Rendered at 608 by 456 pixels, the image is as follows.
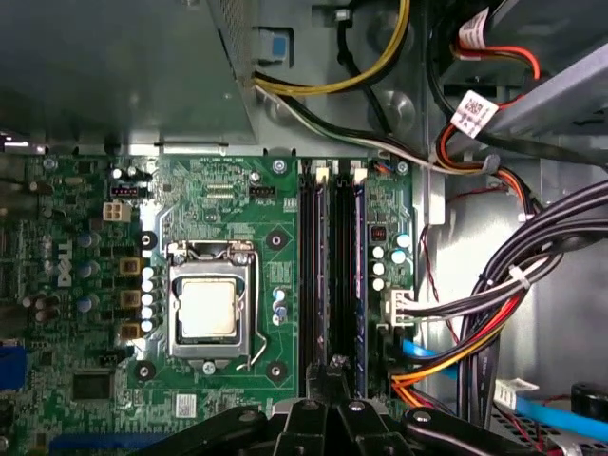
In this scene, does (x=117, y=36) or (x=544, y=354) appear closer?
(x=117, y=36)

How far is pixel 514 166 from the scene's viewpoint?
210 mm

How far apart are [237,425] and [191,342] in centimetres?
12.1

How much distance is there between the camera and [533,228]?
169 millimetres

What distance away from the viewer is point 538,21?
164 millimetres

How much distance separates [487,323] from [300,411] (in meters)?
0.107

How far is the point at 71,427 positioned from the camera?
0.211 meters

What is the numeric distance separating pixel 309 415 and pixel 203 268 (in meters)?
0.125

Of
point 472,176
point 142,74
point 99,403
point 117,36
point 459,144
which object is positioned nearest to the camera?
point 117,36

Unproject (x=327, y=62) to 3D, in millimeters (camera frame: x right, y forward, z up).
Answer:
(15, 235, 107)

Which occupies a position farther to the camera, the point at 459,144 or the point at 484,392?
the point at 459,144

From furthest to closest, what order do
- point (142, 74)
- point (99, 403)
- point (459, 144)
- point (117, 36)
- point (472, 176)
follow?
point (472, 176) > point (99, 403) > point (459, 144) > point (142, 74) > point (117, 36)

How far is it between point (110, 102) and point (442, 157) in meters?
0.164

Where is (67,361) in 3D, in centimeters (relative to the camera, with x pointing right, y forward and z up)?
(-13.4, 21.3, -7.3)

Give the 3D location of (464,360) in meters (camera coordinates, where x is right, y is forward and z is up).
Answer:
(0.076, 0.176, -0.060)

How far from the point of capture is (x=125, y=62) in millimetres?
126

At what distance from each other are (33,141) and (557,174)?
0.286 metres

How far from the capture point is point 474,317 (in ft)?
0.579

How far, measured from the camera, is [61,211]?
0.216 m

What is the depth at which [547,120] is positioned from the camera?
14.1 centimetres

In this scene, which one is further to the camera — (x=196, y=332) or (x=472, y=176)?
(x=472, y=176)

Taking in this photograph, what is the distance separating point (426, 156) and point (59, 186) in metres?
0.212

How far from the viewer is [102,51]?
11.9 cm
